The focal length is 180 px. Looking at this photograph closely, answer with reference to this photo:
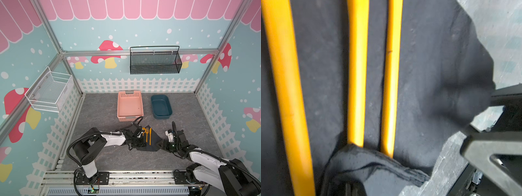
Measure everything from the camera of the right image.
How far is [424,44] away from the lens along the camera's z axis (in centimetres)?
11.8

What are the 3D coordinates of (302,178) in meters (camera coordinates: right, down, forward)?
(-0.035, 0.030, 0.067)

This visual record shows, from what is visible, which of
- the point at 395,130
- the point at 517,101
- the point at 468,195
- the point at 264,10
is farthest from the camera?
the point at 468,195

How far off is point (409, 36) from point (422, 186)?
151 millimetres

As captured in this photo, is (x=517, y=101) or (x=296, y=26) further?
(x=517, y=101)

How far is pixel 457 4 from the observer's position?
0.139 m

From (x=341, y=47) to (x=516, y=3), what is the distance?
298 millimetres

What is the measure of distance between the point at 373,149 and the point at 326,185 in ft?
0.114

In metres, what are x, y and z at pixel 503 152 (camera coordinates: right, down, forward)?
(0.065, 0.030, 0.131)

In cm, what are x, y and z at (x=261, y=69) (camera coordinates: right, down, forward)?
(-4.0, -0.8, 5.0)

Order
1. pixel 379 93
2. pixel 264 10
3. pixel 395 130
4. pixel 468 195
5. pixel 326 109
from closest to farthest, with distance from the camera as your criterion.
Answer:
1. pixel 264 10
2. pixel 326 109
3. pixel 379 93
4. pixel 395 130
5. pixel 468 195

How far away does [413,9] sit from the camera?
0.100 metres

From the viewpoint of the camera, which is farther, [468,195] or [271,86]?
[468,195]

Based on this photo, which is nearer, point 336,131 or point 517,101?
point 336,131

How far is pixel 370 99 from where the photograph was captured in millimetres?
95

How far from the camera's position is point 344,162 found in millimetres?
86

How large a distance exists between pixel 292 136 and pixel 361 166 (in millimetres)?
45

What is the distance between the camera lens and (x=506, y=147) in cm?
13.0

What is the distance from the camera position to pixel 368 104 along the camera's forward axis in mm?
95

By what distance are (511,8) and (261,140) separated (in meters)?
0.311

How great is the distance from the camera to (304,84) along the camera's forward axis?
6.2cm

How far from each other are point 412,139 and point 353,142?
0.207ft

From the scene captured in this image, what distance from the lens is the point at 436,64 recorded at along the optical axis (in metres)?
0.136
